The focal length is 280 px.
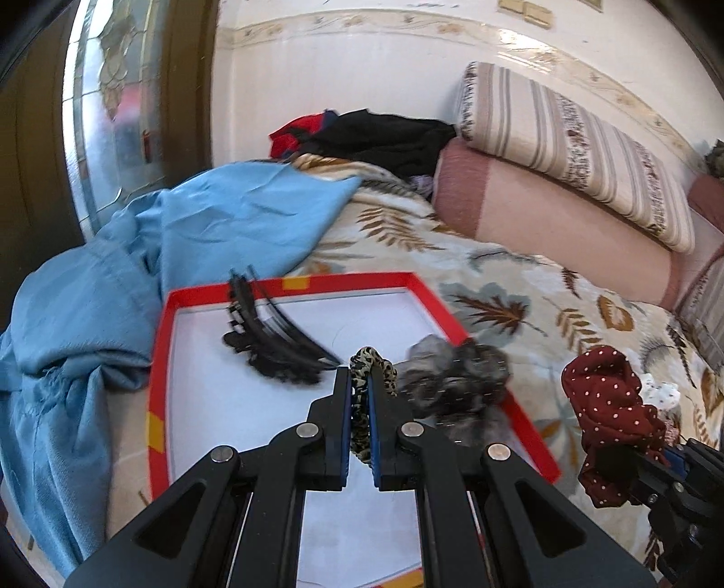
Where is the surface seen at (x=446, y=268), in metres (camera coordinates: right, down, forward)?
(0.126, -0.050, 0.394)

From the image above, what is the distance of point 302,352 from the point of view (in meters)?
0.200

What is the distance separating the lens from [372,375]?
112 millimetres

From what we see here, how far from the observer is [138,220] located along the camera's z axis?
0.371 metres

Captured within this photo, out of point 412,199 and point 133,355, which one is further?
point 412,199

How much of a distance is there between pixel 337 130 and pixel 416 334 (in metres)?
0.617

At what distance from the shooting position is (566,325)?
0.332 meters

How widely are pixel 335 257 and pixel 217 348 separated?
0.679ft

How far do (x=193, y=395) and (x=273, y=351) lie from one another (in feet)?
0.249

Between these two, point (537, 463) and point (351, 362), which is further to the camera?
point (537, 463)

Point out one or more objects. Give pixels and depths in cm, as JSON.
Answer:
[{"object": "leopard scrunchie", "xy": [365, 359], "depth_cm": 12.2}, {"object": "red-rimmed white tray", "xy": [190, 343], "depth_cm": 21.0}, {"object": "red tray", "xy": [289, 282], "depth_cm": 26.7}]

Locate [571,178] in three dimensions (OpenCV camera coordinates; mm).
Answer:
(431, -254, 403)

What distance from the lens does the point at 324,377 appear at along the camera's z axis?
212mm

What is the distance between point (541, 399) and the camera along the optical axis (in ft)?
0.752

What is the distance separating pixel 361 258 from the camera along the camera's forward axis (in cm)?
37.8

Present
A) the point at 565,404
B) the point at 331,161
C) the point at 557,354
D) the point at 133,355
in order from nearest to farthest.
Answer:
the point at 133,355
the point at 565,404
the point at 557,354
the point at 331,161

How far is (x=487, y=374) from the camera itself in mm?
185

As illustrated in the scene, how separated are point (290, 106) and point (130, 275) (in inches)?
33.80
